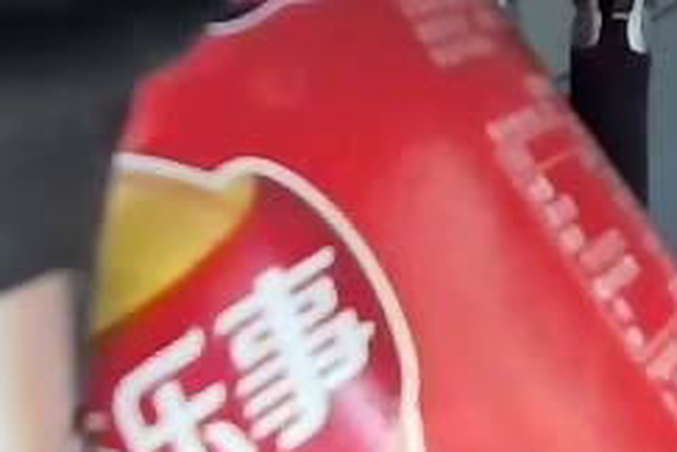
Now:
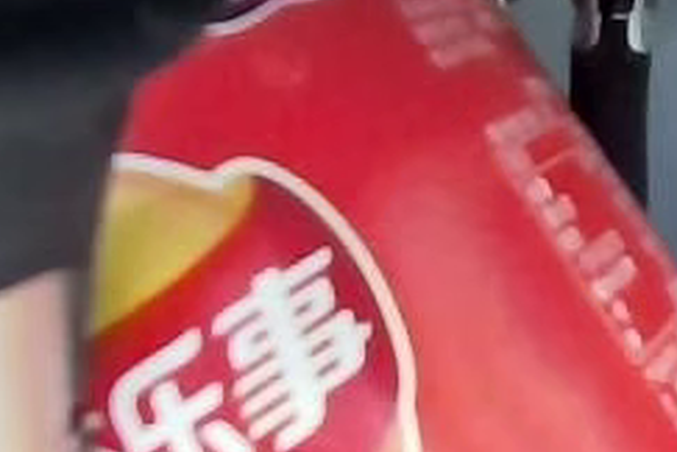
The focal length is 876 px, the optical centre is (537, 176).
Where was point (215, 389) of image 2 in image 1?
moved
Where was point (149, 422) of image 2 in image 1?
moved
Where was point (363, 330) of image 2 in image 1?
moved
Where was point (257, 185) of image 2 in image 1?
moved
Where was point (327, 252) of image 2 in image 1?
moved
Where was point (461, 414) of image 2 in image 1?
moved
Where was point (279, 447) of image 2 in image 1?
moved
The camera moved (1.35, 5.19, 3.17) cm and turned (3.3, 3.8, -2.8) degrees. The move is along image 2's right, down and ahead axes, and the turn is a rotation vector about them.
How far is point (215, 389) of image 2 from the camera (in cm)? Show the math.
Match in image 1: it moved, so can't triangulate
Depth ≈ 8.0 cm
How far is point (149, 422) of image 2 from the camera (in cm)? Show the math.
Match in image 1: it moved, so can't triangulate
Depth ≈ 8.1 cm
